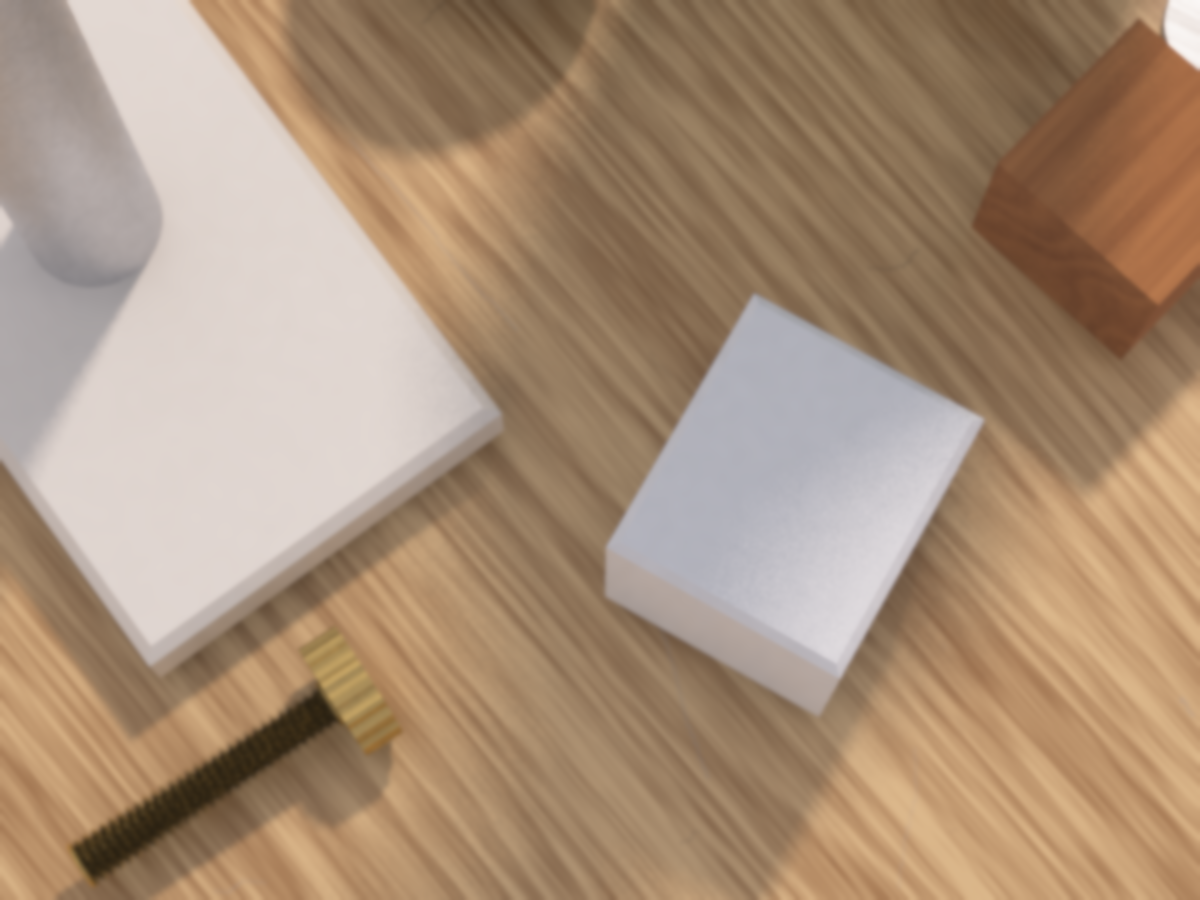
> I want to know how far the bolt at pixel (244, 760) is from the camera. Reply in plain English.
Somewhere near 43.3 centimeters.
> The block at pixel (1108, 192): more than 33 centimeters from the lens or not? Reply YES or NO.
YES
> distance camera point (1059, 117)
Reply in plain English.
Around 43.5 centimeters.
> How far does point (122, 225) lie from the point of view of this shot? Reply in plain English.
42.8 centimeters, roughly.
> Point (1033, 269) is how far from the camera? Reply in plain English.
Somewhere near 45.8 centimeters.
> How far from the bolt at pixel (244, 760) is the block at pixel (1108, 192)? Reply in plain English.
Looks like 15.4 centimeters.
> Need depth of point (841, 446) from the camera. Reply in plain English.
Depth: 41.4 centimeters.
